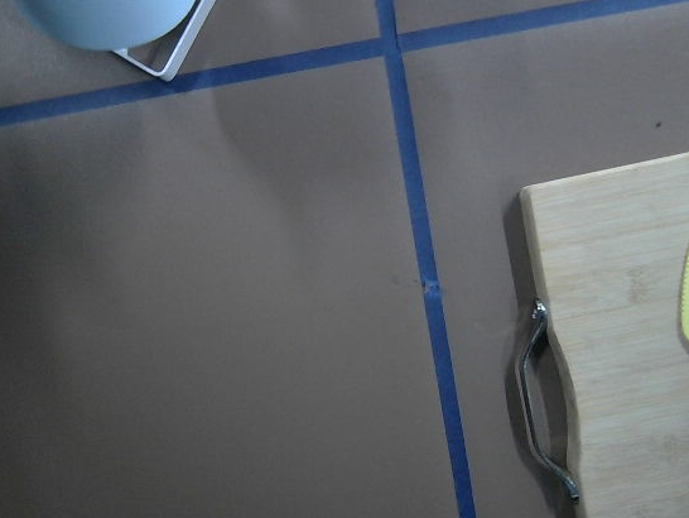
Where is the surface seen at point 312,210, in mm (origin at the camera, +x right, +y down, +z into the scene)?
(-18, -27, 329)

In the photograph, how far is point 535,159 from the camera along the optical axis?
1.067ft

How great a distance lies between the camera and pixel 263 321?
33.2cm

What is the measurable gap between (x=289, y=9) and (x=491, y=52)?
113 millimetres

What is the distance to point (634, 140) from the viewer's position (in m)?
0.32

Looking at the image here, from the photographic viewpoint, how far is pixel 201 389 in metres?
0.33

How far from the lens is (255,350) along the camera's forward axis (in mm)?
333

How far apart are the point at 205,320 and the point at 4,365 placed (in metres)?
0.12

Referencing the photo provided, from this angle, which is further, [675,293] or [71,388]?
[71,388]

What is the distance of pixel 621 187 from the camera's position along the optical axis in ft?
1.02

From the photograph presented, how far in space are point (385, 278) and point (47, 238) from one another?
7.55 inches

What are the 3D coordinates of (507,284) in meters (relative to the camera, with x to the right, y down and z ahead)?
(0.092, 0.015, 0.330)

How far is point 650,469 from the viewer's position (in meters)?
0.32

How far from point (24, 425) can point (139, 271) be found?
0.11m

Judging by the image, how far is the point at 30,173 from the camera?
1.080 feet

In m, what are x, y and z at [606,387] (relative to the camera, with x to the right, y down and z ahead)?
(0.142, 0.070, 0.316)

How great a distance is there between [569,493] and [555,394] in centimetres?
5.5

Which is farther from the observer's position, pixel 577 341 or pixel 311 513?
pixel 311 513

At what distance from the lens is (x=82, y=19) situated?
0.718 feet

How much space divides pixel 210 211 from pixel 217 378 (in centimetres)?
9.5
